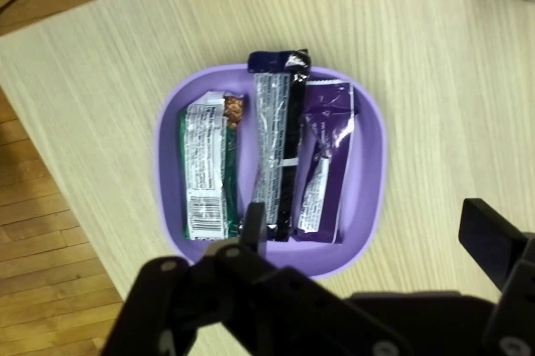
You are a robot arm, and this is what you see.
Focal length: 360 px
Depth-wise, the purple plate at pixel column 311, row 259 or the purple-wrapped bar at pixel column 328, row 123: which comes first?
The purple-wrapped bar
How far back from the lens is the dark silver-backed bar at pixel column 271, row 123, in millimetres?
269 millimetres
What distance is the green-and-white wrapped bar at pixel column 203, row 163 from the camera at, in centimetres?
29 centimetres
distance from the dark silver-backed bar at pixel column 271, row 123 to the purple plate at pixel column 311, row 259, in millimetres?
139 millimetres
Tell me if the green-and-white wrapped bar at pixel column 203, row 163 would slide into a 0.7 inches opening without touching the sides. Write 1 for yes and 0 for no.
0
